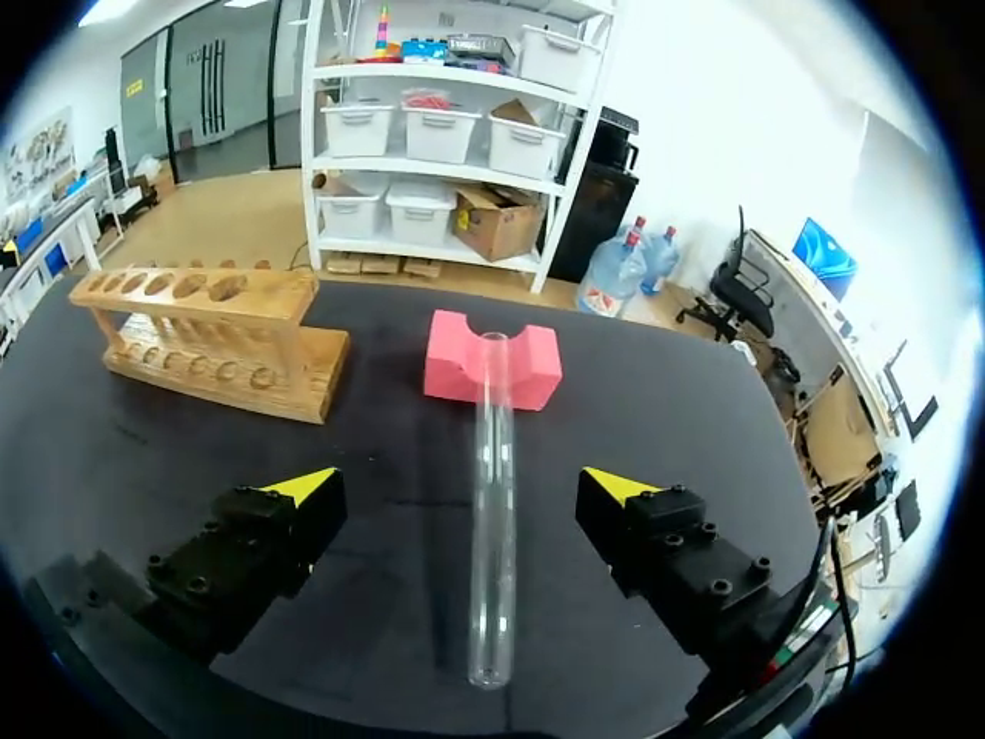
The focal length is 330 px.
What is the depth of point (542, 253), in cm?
157.6
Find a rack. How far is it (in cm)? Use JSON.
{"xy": [208, 331], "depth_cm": 15.8}
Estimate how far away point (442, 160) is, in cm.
111.9
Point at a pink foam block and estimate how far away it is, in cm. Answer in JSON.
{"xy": [454, 362], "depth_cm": 18.6}
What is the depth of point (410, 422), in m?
0.193
